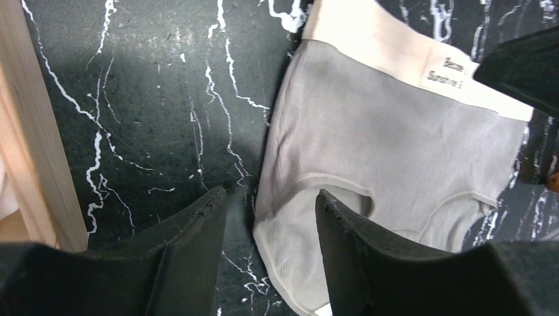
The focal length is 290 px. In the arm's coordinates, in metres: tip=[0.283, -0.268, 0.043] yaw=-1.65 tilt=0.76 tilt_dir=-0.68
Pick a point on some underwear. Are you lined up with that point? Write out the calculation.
Underwear: at (397, 136)
Going straight down, the gripper lands at: (248, 178)
Gap right in the picture ≈ 0.127 m
Gap up in the picture ≈ 0.015 m
Picture right, in the arm's axes = (cos(yaw), sin(yaw)) = (cos(-1.65), sin(-1.65)) = (-0.079, -0.997)
Picture up, in the arm's axes = (-sin(yaw), cos(yaw)) = (0.997, -0.079)
Move = gap right * picture right + gap up * picture up = 0.127 * (-0.079, -0.997) + 0.015 * (0.997, -0.079) = (0.005, -0.128) m
New position = tip + move = (0.283, -0.268) + (0.005, -0.128) = (0.288, -0.396) m
Distance to move = sqrt(0.005^2 + (-0.128)^2) = 0.128 m
Lined up (within 0.02 m)? 0.128 >= 0.02, so no
